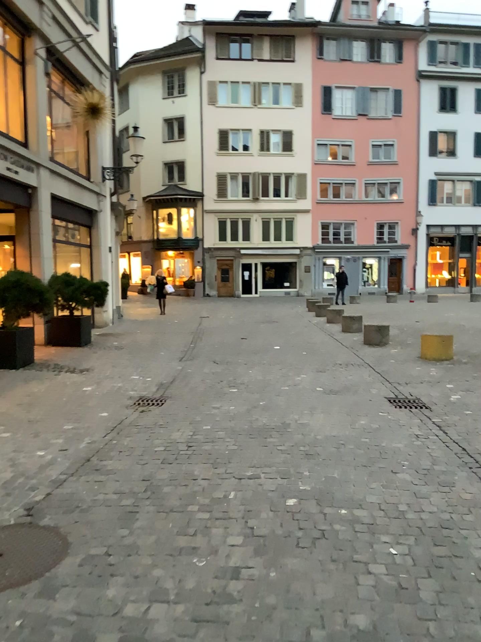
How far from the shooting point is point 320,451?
432 centimetres

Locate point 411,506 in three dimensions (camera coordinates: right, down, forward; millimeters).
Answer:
(1043, 1172, 3258)

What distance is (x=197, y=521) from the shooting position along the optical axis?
309 cm

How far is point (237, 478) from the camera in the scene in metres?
3.75

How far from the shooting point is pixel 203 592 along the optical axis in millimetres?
2367

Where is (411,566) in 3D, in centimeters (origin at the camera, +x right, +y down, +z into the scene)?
(82, 120, 255)

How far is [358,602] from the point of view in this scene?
7.44ft

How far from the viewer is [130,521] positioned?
10.2 ft

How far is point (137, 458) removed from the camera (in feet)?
13.9

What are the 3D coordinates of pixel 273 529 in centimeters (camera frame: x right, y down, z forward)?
(19, 119, 296)

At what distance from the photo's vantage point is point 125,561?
8.74 feet

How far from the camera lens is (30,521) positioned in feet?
10.5

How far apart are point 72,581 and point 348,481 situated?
6.31 feet

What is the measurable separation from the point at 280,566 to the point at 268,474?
50.1 inches
